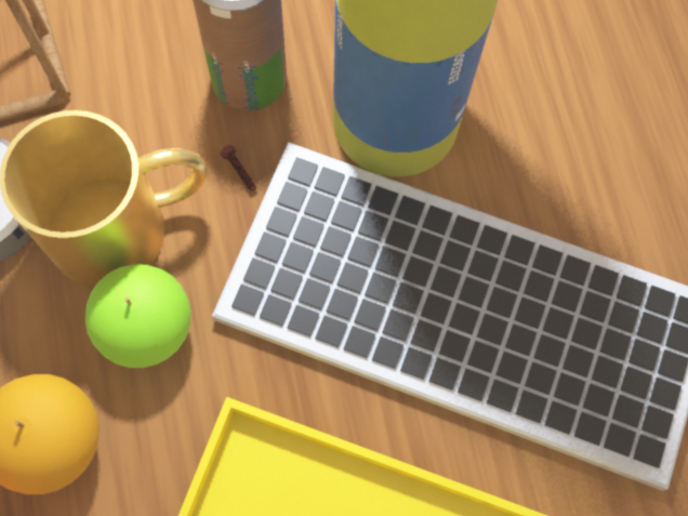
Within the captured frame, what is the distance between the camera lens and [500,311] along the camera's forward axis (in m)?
0.615

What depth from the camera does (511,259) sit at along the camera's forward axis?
0.628 metres

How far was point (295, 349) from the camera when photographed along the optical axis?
2.020ft

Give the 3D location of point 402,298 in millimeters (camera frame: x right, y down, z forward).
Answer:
(38, 26, 617)

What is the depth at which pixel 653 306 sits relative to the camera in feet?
2.028

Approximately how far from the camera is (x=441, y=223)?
633mm

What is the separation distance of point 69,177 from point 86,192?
0.061 feet

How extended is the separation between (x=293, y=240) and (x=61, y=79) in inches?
7.86

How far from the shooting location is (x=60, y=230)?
25.18 inches

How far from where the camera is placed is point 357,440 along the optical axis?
23.81 inches

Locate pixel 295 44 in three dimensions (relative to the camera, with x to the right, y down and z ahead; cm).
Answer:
(-3.4, -15.2, 69.1)

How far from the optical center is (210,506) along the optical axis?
1.928ft

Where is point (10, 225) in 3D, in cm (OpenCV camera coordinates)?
(-21.0, -2.0, 60.9)

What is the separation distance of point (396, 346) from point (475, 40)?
19.8 cm

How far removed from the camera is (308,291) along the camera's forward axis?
2.023ft
